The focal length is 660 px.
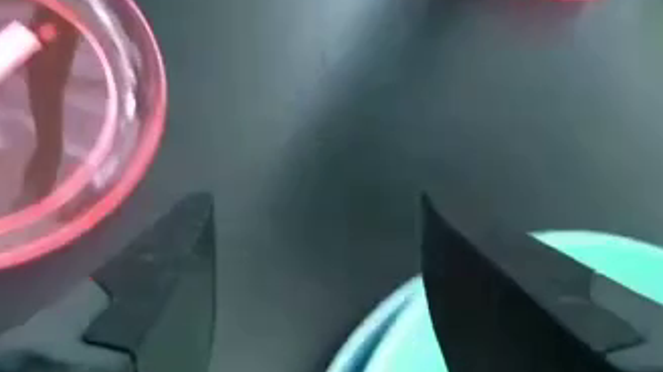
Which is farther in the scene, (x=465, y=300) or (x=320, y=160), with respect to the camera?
(x=320, y=160)

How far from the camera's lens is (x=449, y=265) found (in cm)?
9.4

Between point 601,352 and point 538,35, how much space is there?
346mm

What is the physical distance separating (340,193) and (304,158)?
2.0cm

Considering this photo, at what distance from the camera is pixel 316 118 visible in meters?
0.286

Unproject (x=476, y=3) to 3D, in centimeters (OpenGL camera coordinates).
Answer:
(8.0, 10.4, -37.5)

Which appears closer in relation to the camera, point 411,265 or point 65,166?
point 65,166

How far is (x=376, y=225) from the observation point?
27.1 centimetres

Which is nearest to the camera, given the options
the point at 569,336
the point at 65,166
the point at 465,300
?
the point at 569,336

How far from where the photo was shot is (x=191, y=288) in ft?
0.268

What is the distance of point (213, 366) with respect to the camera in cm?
21.6

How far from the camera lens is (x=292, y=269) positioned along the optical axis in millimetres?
245

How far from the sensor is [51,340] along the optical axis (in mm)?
59

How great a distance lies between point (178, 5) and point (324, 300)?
0.146 meters

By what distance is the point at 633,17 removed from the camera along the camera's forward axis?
432mm

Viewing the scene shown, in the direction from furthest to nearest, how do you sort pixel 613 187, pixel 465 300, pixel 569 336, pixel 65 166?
pixel 613 187, pixel 65 166, pixel 465 300, pixel 569 336

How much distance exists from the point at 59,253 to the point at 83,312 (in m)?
0.161

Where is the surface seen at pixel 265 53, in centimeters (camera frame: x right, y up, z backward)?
(-3.0, 6.0, -29.3)

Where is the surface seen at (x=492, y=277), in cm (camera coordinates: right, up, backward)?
(1.9, -1.1, -8.3)

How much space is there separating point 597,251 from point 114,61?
198 millimetres

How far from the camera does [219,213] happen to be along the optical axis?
244mm

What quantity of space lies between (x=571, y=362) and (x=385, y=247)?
7.79 inches
